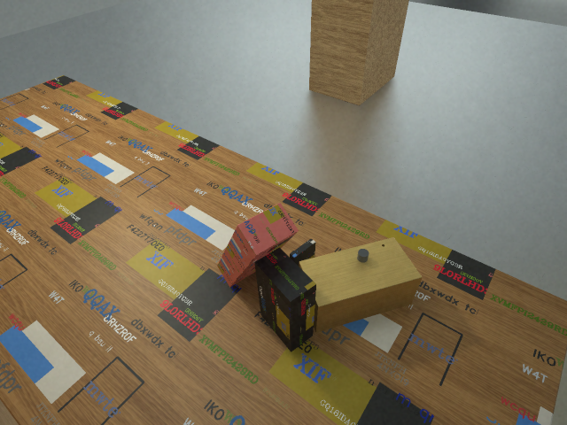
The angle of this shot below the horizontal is 44 degrees.
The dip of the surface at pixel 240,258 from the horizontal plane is 90 degrees.
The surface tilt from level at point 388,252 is 0 degrees.
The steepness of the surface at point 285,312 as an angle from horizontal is 90 degrees.
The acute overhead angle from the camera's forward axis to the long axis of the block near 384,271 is 74 degrees.
